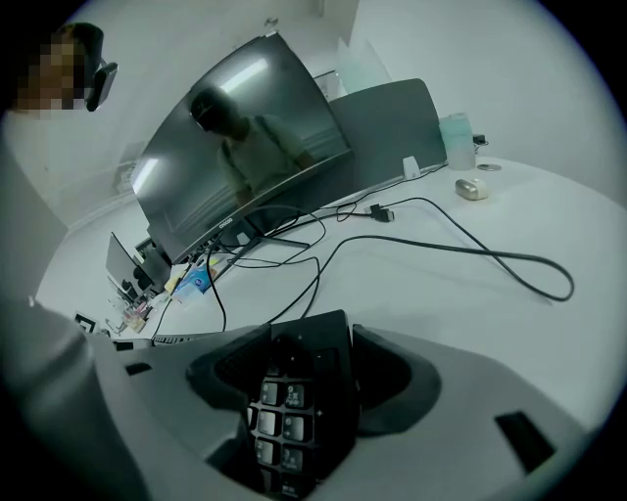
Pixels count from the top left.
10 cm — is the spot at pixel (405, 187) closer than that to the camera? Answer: No
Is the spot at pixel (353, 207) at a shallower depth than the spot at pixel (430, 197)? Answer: No
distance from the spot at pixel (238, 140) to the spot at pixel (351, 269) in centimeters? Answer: 31.1 cm
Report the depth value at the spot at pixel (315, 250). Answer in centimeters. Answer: 24.2 cm
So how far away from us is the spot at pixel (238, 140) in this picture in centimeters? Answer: 22.9 cm
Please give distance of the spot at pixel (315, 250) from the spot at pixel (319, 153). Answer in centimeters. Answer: 17.5 cm
